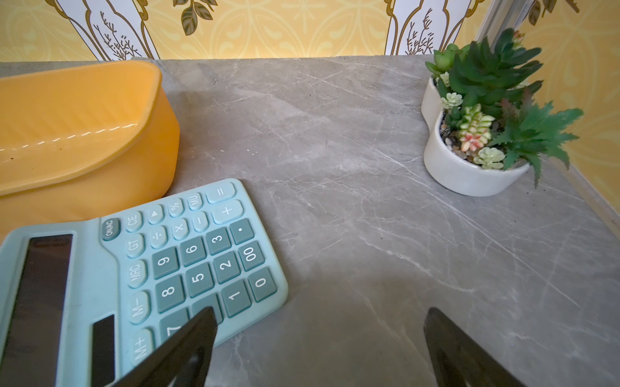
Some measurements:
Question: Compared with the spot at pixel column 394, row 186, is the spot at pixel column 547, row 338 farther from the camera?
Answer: nope

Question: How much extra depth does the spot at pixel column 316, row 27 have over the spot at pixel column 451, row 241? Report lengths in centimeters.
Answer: 20.5

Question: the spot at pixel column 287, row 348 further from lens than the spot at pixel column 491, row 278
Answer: nope

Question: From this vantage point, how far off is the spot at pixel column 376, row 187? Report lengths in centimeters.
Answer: 22.2

